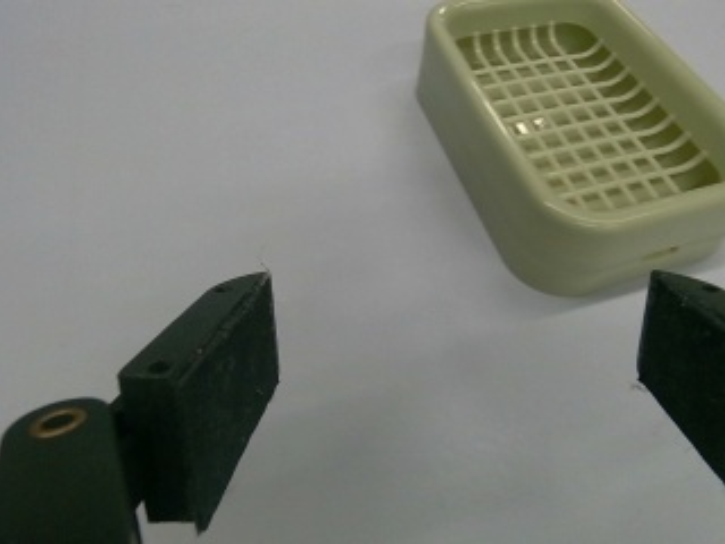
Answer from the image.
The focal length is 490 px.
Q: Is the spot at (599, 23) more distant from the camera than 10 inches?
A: No.
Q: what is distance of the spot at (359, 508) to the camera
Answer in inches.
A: 4.8 inches.
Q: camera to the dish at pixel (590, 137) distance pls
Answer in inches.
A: 6.7 inches.
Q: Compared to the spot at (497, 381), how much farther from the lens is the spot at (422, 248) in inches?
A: 1.1 inches.
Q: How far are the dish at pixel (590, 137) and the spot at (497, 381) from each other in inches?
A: 3.8 inches.
